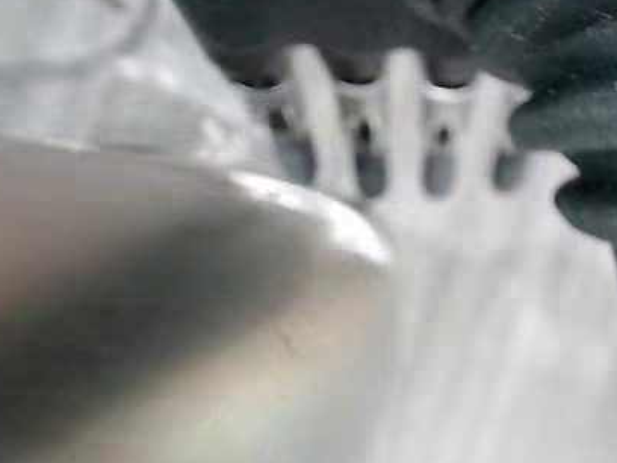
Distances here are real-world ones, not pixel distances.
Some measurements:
pixel 455,279–pixel 204,362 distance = 492 millimetres
direct distance pixel 43,345–pixel 499,321 = 546 millimetres
which farther pixel 455,279 vs pixel 129,397 = pixel 455,279
closer to camera (pixel 499,321 vs pixel 204,362) = pixel 204,362
